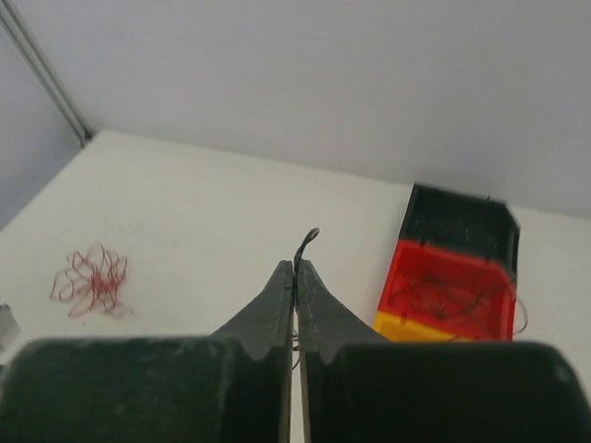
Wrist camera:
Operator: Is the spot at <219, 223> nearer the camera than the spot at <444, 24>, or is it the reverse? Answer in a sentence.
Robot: The spot at <219, 223> and the spot at <444, 24> differ in depth, and the closer of them is the spot at <444, 24>.
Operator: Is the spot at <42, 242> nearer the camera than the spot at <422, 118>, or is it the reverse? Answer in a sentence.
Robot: The spot at <42, 242> and the spot at <422, 118> differ in depth, and the closer of them is the spot at <422, 118>.
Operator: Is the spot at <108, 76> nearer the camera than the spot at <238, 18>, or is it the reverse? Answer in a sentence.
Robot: The spot at <108, 76> and the spot at <238, 18> differ in depth, and the closer of them is the spot at <238, 18>.
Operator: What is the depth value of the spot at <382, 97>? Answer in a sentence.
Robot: The camera sees the spot at <382, 97> at a depth of 60.9 cm.
